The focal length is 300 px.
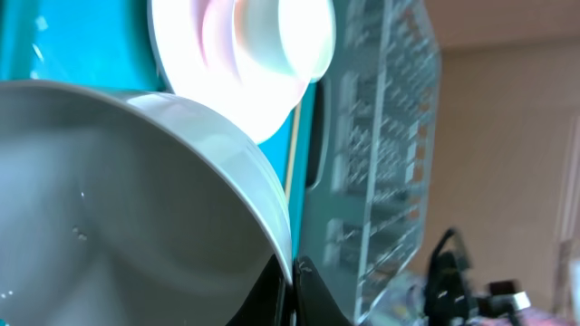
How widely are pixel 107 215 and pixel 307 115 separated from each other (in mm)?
289

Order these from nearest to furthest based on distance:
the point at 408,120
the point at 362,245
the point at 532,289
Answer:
the point at 362,245 < the point at 408,120 < the point at 532,289

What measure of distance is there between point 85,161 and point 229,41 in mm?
131

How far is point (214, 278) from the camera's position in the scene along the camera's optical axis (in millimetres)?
140

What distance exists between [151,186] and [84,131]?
1.38 inches

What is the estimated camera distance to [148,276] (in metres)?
0.137

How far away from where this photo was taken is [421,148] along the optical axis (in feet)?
2.391

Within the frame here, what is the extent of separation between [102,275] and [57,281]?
1.6 centimetres

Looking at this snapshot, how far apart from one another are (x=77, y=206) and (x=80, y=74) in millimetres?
95

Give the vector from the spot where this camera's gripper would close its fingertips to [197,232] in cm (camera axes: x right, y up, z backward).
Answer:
(-4.4, 0.1, -4.5)

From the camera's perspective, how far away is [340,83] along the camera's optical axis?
38.2cm

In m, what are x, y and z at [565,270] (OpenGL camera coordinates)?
(0.750, -0.290, -0.796)

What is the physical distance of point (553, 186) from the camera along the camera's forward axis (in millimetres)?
824

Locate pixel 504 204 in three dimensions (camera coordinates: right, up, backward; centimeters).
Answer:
(64.3, -12.1, -87.9)

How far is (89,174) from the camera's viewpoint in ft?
0.407

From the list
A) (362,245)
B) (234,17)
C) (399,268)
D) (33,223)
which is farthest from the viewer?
(399,268)

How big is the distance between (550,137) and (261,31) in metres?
0.998

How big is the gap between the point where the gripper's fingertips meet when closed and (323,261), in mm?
310

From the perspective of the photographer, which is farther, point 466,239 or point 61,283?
point 466,239

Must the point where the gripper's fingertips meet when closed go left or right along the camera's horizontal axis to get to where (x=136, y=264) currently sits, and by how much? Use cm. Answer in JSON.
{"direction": "left", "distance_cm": 7.2}

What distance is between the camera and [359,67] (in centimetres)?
37.1

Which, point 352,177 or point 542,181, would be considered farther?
point 542,181

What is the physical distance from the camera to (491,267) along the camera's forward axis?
2.887 feet

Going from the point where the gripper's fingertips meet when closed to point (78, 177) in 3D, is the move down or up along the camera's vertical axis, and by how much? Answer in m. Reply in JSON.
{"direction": "up", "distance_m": 0.028}

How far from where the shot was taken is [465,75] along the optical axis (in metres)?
0.963

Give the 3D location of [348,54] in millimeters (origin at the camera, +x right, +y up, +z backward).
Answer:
(74, 141, -378)

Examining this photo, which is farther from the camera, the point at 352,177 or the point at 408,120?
the point at 408,120
